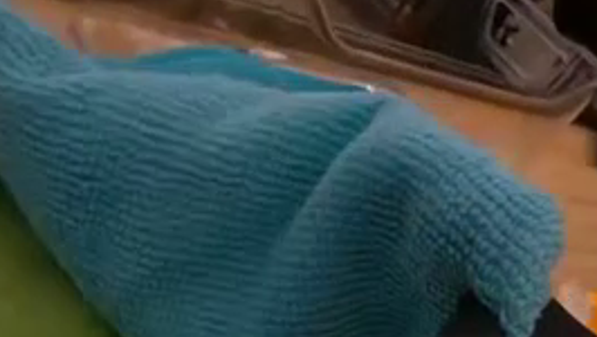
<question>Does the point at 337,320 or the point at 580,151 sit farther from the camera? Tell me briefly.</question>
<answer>The point at 580,151.</answer>
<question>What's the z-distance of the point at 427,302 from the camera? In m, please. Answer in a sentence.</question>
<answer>I'd say 0.106 m.</answer>
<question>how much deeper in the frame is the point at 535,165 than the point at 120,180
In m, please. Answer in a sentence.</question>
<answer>The point at 535,165 is 0.369 m farther back.</answer>
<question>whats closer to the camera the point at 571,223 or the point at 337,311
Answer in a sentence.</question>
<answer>It's the point at 337,311.</answer>
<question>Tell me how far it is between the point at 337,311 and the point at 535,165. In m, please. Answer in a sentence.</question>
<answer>It's about 0.433 m.</answer>
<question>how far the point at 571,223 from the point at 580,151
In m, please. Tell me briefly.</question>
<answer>About 0.156 m apart.</answer>
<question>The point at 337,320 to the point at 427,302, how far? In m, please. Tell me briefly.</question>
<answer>~0.019 m</answer>
